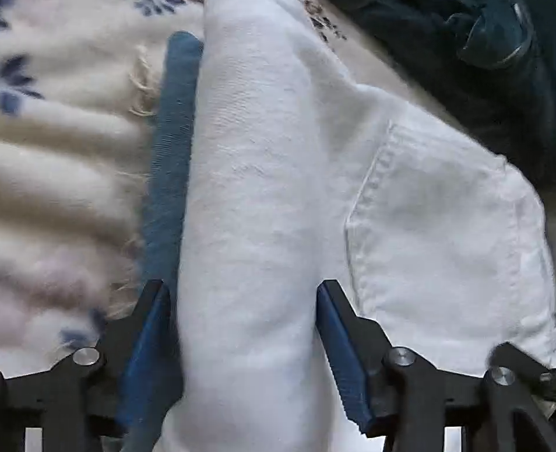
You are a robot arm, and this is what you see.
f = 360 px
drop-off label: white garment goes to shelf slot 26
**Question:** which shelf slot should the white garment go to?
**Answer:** it should go to shelf slot 26.

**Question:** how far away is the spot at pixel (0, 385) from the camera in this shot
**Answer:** Approx. 2.2 inches

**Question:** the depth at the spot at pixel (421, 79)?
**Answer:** Approx. 17.8 inches

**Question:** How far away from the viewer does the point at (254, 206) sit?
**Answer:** Approx. 3.9 inches

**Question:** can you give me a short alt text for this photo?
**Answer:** black gripper fingers reach toward a bunched-up white garment lying on flower-patterned fabric.

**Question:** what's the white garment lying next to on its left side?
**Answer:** blue fabric and a floral cloth

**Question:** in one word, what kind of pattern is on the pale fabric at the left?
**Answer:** floral

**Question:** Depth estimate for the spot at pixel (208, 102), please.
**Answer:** Approx. 4.2 inches

